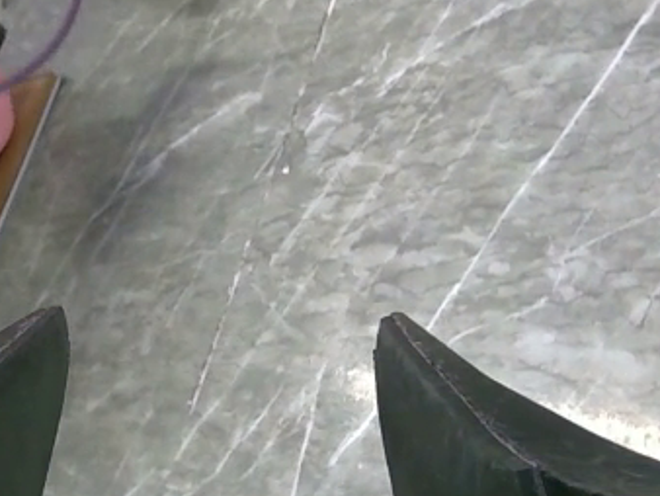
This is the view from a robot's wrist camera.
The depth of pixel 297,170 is 44 cm.
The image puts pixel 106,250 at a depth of 51 cm.
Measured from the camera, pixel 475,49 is 41 cm away.
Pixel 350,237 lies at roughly 40 cm from the camera.
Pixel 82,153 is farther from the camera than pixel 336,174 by 16 cm.
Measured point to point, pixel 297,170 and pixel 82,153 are 23 cm apart.
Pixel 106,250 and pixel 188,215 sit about 8 cm from each other.
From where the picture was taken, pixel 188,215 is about 48 cm away.
